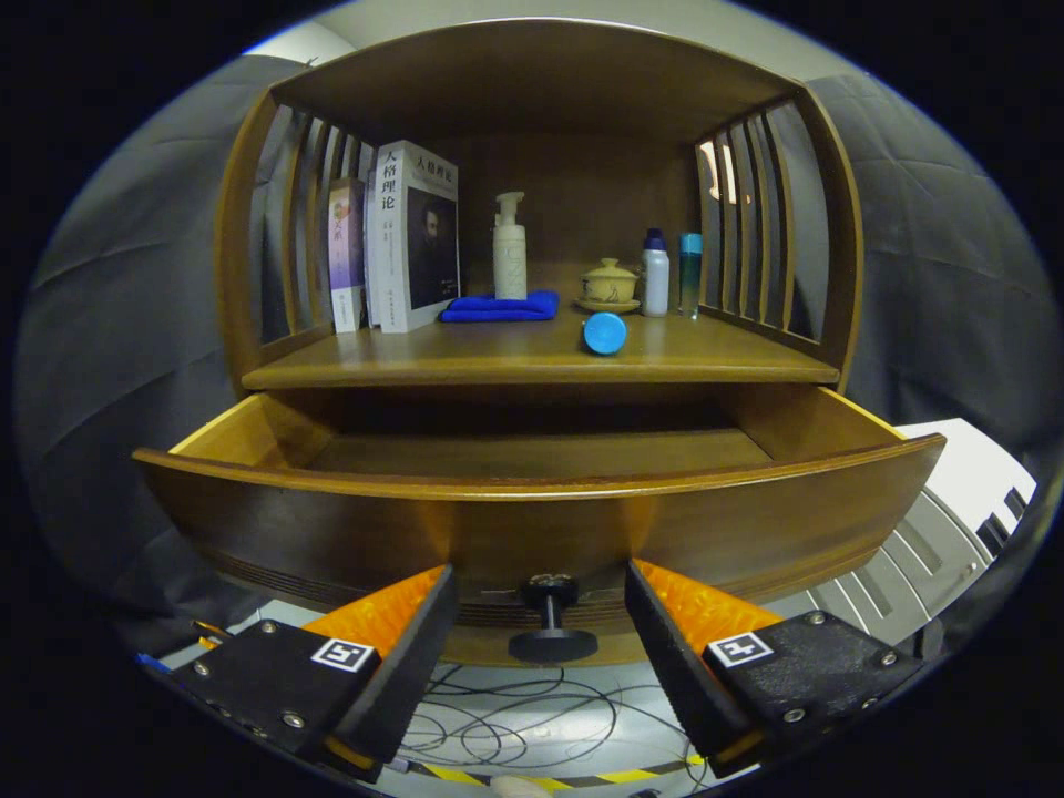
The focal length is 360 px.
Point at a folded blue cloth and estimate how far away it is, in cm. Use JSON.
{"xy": [500, 307], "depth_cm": 40.5}
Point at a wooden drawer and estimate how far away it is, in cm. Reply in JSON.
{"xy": [536, 488], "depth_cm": 11.9}
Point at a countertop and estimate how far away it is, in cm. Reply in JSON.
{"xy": [437, 360], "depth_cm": 25.4}
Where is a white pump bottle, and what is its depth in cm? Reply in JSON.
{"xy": [510, 249], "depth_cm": 42.2}
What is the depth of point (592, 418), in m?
0.404
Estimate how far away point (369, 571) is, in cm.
13.2
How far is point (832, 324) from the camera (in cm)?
22.6
